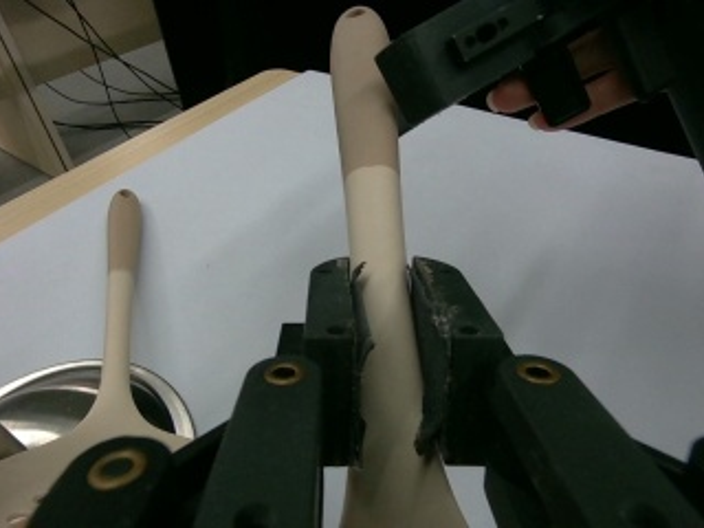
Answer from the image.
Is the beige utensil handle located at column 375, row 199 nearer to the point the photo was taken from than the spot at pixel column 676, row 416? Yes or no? yes
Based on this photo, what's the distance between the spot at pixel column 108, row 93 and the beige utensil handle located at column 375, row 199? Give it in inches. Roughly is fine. The spot at pixel column 108, row 93 and the beige utensil handle located at column 375, row 199 are 92 in apart.
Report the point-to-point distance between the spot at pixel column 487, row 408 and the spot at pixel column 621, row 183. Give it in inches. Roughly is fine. Between the spot at pixel column 487, row 408 and the spot at pixel column 621, row 183, the distance is 15 in.
